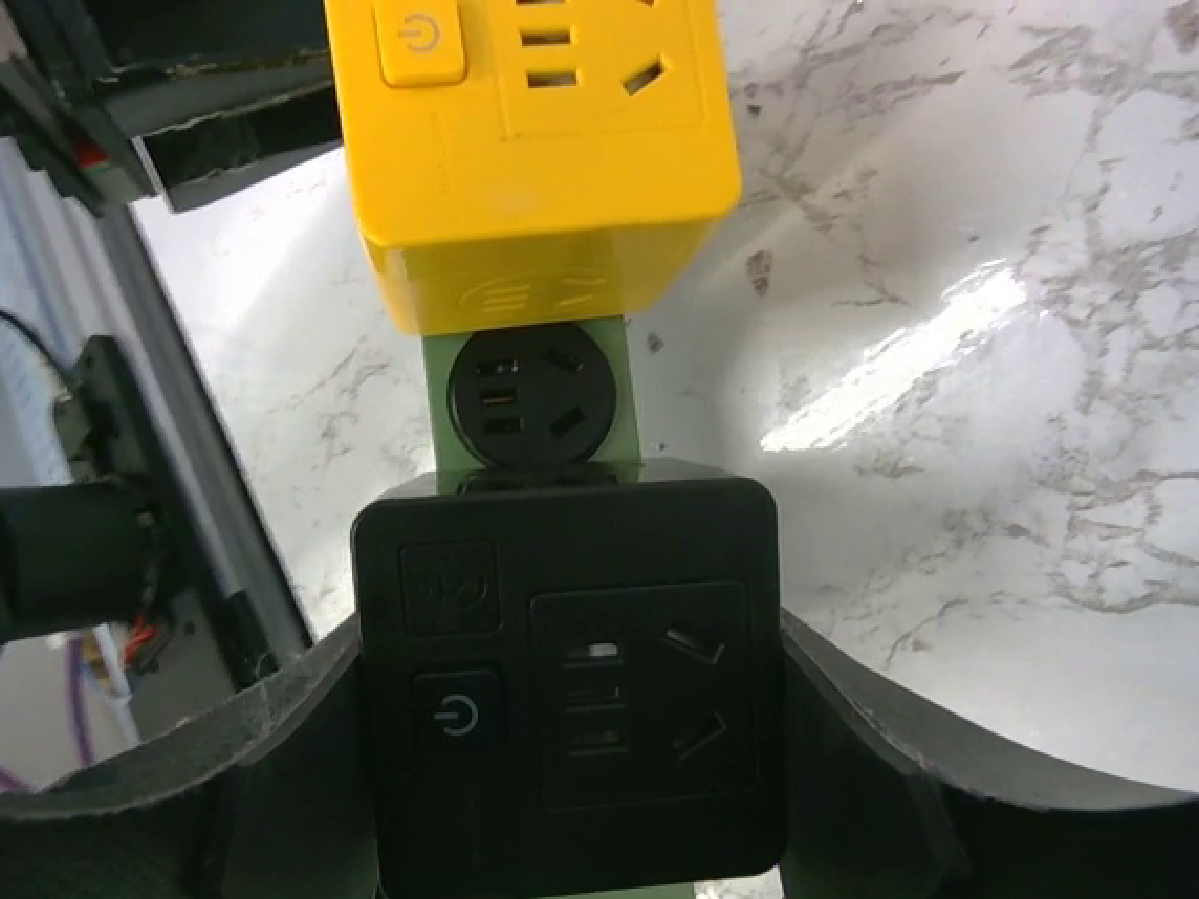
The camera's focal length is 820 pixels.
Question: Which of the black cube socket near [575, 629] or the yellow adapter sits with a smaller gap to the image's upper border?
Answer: the yellow adapter

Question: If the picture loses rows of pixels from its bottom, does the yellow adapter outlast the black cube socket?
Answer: yes

